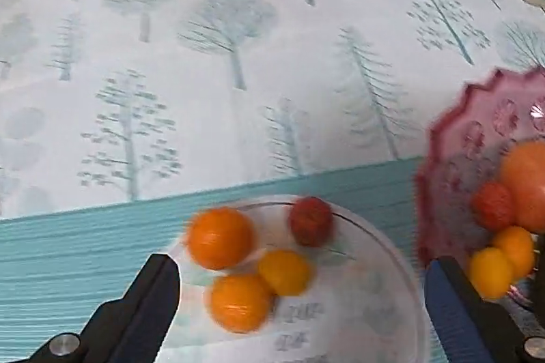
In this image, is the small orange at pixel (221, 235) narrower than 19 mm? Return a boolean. false
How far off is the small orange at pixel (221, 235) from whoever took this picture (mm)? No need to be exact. 257
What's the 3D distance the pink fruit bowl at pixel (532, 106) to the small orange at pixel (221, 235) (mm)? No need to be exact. 265
